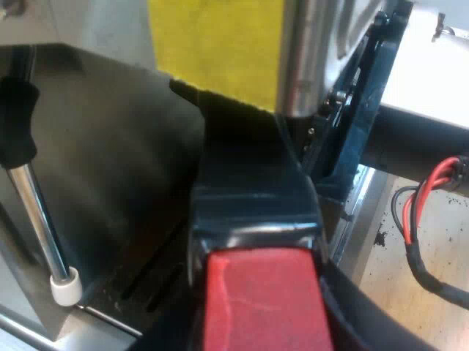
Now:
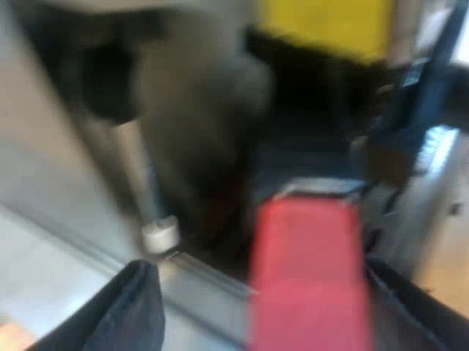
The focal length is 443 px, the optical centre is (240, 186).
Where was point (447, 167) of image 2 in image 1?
[367, 198]
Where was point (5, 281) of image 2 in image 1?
out of view
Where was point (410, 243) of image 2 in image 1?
hidden
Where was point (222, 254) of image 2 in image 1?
[136, 305]
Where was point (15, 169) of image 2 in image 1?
out of view
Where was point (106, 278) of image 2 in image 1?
[0, 343]
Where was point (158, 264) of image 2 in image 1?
[62, 322]
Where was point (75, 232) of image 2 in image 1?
out of view
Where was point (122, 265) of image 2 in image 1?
[18, 325]
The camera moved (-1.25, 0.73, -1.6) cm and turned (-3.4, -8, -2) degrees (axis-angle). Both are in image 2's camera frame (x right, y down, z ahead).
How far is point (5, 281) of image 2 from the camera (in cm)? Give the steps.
Match in image 1: out of view, so can't triangulate
Estimated depth ≈ 25.8 cm
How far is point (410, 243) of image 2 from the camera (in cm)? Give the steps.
Match in image 1: hidden, so can't triangulate
Estimated depth ≈ 25.7 cm
